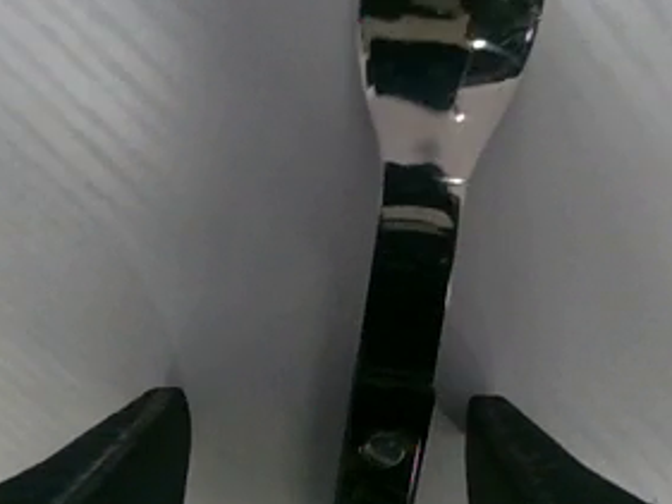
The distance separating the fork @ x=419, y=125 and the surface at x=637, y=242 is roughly 3.7 cm.
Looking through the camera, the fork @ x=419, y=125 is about 12.9 cm away.
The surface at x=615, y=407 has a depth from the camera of 14.6 cm.
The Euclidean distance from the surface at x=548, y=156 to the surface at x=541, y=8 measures 2.1 cm.
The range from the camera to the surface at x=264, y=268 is 14.0 cm.
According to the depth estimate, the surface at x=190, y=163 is 13.4 cm from the camera.
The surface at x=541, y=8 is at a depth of 12.2 cm.
